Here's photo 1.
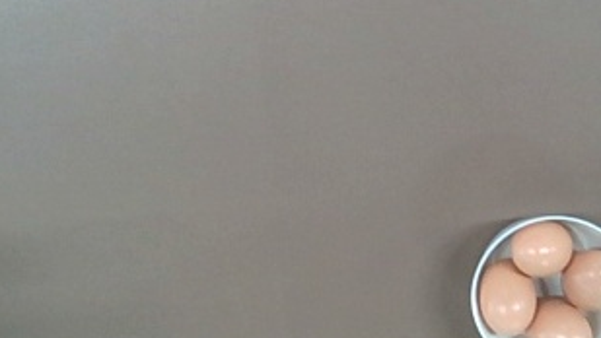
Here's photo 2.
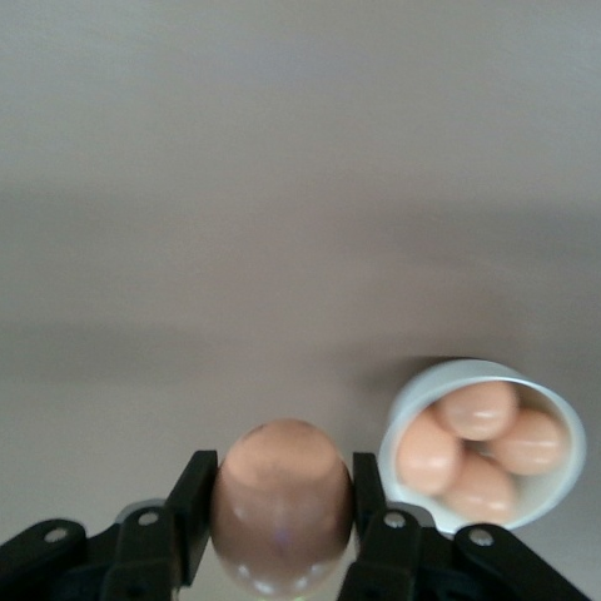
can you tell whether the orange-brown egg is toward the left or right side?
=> right
